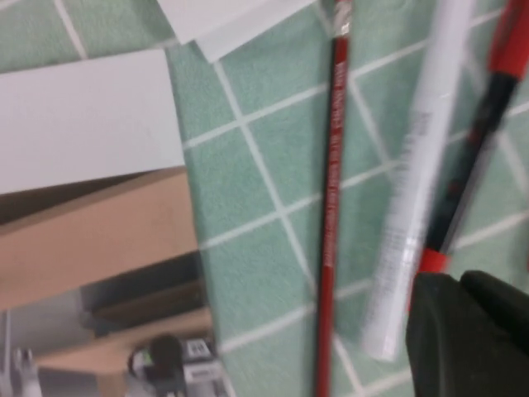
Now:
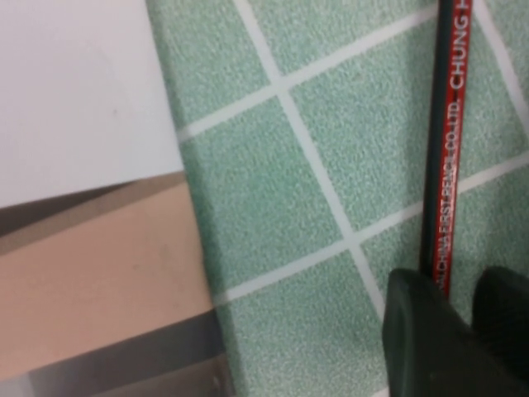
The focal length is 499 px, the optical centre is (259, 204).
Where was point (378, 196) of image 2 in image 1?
[297, 187]
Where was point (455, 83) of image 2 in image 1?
[335, 125]
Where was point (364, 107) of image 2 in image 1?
[289, 136]
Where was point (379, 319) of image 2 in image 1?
[299, 262]
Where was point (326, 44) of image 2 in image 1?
[268, 100]
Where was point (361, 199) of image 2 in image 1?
[287, 188]
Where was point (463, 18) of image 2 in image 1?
[342, 90]
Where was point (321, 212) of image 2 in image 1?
[264, 194]
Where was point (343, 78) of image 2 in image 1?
[277, 119]
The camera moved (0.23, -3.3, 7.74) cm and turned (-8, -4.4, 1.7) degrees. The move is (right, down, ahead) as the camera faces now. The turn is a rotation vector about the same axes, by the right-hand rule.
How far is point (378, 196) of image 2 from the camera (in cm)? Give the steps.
Match in image 1: (297, 187)
Lens distortion: small
With the camera's turn undone = (297, 187) rotated by (8, 4.4, -1.7) degrees = (335, 114)
Parallax in y = 114 - 196 = -82 px
Pixels from centre = 114 - 204 = -90 px
Depth = (focal length × move down - pixels from centre × move ahead) / parallax = (499 × (-3.3) - (-90) × 7.74) / (-82) = (-1646.7 - (-696.6)) / (-82) = -950.1 / (-82) = 11.6 cm
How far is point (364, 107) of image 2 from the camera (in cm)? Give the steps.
Match in image 1: (289, 136)
Lens distortion: small
With the camera's turn undone = (289, 136) rotated by (8, 4.4, -1.7) degrees = (326, 61)
Parallax in y = 61 - 107 = -46 px
Pixels from centre = 61 - 204 = -143 px
Depth = (focal length × move down - pixels from centre × move ahead) / parallax = (499 × (-3.3) - (-143) × 7.74) / (-46) = (-1646.7 - (-1106.82)) / (-46) = -539.88 / (-46) = 11.7 cm
